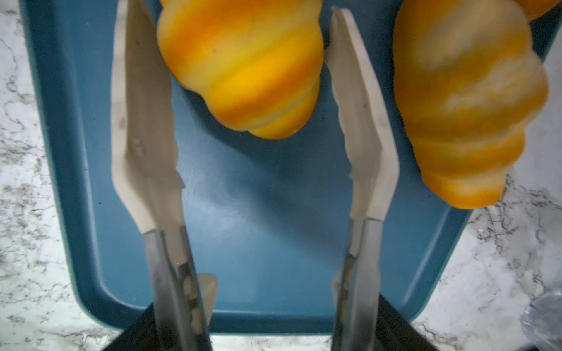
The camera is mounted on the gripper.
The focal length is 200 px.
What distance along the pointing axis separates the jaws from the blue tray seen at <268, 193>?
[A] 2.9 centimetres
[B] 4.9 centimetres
[B] 4.9 centimetres
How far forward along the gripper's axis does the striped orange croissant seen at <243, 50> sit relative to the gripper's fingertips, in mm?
16 millimetres.
